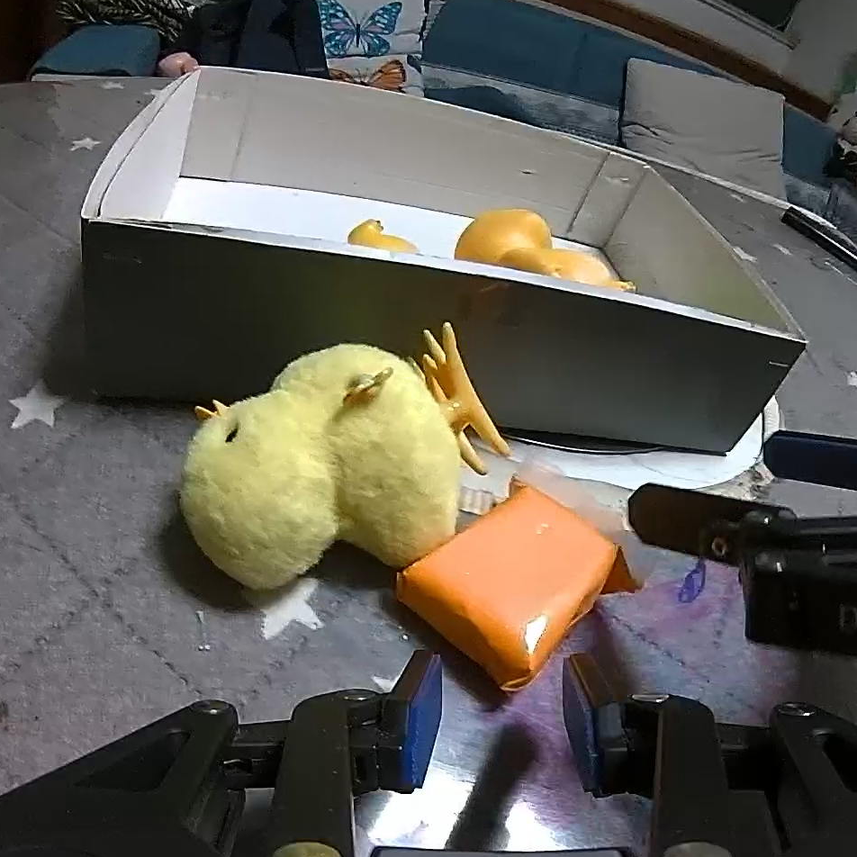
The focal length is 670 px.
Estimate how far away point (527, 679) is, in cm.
17.5
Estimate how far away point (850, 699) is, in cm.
22.7
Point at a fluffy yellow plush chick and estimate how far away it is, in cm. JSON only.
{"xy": [317, 475], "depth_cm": 16.1}
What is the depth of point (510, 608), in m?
0.18
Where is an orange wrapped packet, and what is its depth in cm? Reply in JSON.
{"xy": [508, 585], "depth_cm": 18.3}
